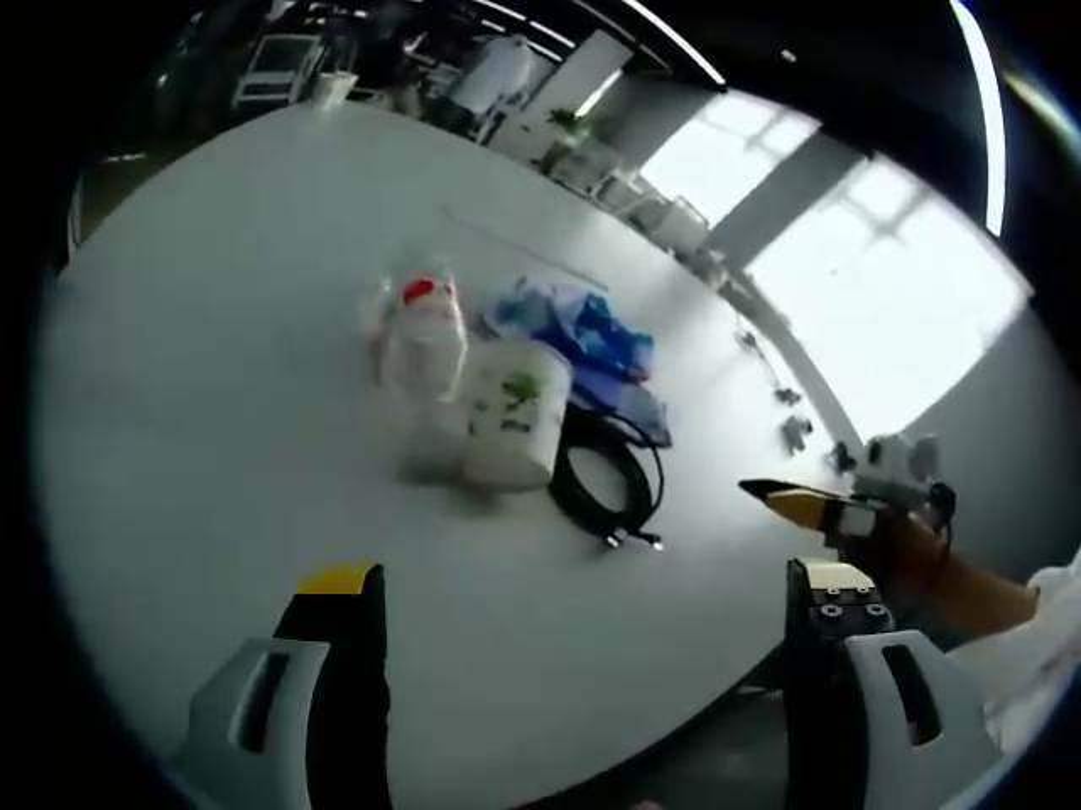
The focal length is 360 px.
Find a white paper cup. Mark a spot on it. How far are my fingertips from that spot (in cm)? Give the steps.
Where the fingertips would meet: at (569, 555), depth ≈ 12.4 cm
White paper cup: at (519, 380), depth ≈ 20.9 cm
Forward = object depth - fingertip depth = 20.9 - 12.4 = 8.5 cm
Right of the fingertips ≈ -3.1 cm
Down from the fingertips ≈ -7.2 cm
Total distance = √(forward² + right² + down²) = √(8.5² + (-3.1)² + (-7.2)²) = 11.6 cm
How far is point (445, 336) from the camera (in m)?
0.201
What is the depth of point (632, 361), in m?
0.410
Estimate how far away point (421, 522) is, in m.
0.181
